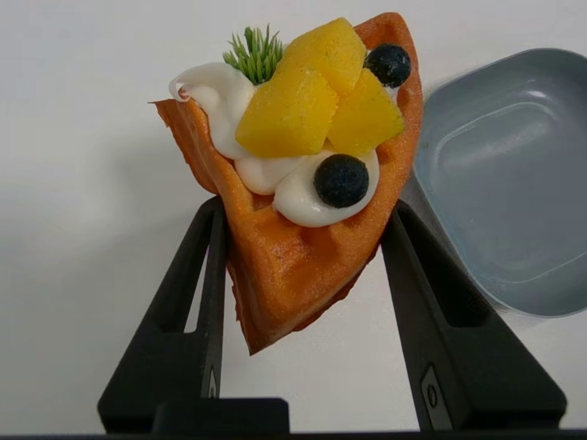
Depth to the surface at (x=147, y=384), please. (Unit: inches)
Around 2.8 inches.
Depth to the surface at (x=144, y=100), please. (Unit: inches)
Around 9.2 inches.
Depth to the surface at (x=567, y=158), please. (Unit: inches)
Around 9.4 inches.
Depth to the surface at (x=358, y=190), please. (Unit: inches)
Around 4.0 inches.
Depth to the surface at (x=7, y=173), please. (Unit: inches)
Around 8.5 inches.
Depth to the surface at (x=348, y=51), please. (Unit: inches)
Around 4.1 inches.
